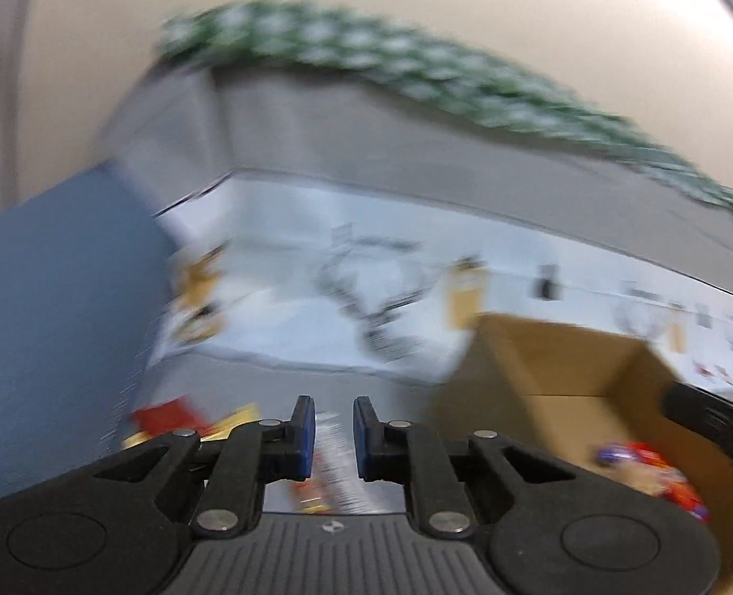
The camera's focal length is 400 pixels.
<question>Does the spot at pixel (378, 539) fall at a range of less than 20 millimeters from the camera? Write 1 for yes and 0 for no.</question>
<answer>0</answer>
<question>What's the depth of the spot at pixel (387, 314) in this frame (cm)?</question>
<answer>That's 58.3 centimeters.</answer>
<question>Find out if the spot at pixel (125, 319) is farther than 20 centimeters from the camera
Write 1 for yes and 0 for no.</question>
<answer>1</answer>
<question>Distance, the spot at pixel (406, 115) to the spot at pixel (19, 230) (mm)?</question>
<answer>The distance is about 511 millimeters.</answer>
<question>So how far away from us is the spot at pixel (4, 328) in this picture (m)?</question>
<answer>Close to 0.153 meters.</answer>
